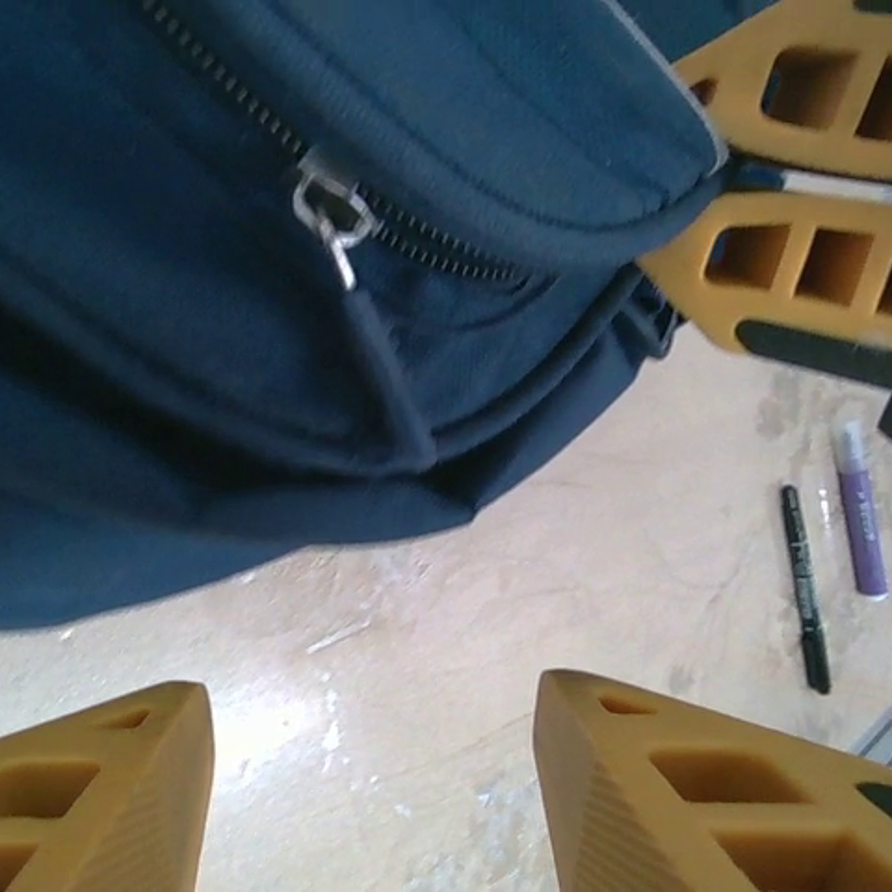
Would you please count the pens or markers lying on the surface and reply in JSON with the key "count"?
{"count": 2}

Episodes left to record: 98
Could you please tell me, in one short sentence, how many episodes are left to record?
There are 98 episodes left to record.

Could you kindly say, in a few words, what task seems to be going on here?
Handling a blue zippered bag

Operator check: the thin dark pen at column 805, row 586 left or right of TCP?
right

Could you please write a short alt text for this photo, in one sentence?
A navy blue zippered bag rests on a pale, worn surface among yellow gripper fingers.

